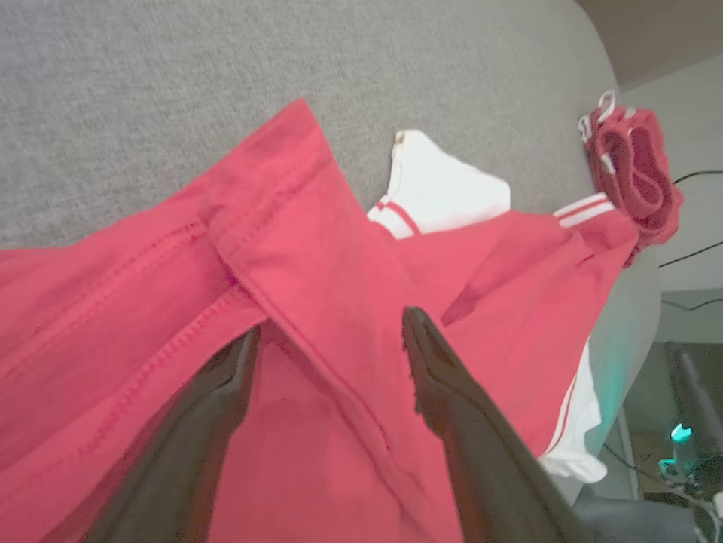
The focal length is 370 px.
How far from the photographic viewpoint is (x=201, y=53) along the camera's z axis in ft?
0.449

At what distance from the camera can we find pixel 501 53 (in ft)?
0.968

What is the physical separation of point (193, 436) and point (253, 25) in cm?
16.4

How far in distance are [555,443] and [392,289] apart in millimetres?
171

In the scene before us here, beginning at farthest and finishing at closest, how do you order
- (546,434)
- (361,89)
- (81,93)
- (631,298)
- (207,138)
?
(631,298)
(546,434)
(361,89)
(207,138)
(81,93)

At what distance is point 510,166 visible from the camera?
0.267 metres

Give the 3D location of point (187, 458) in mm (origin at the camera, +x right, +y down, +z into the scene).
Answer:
(-30, 33, 60)

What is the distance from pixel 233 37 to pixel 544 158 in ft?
0.834

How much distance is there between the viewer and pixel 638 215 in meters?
0.345

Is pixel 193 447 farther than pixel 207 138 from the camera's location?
No

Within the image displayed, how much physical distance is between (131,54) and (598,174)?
0.384m

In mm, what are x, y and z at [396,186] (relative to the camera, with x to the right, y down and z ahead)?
(16, -40, 177)

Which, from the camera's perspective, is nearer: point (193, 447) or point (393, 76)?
point (193, 447)

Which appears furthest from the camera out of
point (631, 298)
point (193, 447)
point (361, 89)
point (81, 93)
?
point (631, 298)

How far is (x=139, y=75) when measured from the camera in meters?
0.121

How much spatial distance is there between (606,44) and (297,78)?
2.567ft

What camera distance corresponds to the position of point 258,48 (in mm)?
154

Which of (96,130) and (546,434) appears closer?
(96,130)

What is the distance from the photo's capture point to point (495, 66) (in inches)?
11.14

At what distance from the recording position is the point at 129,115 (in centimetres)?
11.6

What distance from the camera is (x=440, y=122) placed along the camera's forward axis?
222 mm

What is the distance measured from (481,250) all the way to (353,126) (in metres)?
0.083

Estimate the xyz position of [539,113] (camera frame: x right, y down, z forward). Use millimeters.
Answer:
(146, -130, 318)
